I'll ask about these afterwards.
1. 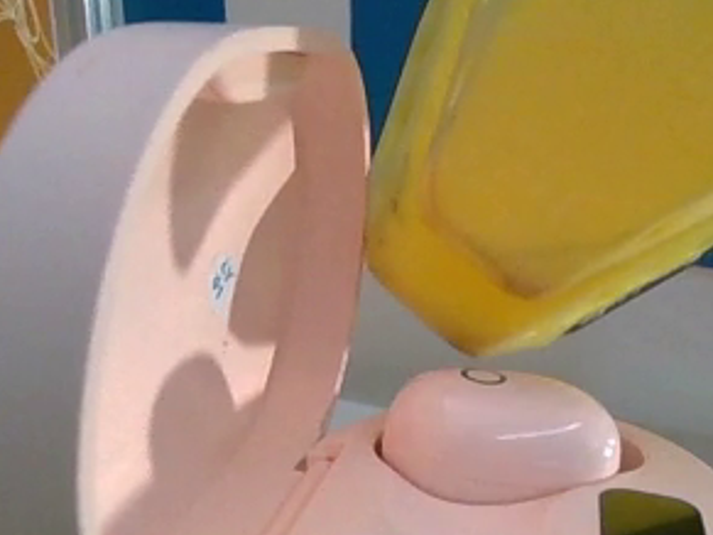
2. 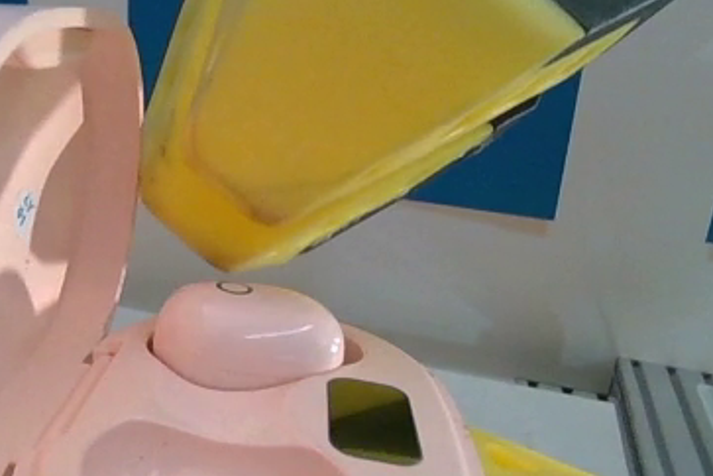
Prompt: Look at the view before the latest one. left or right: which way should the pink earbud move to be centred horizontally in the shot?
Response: left

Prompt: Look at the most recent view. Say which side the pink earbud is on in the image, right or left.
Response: left

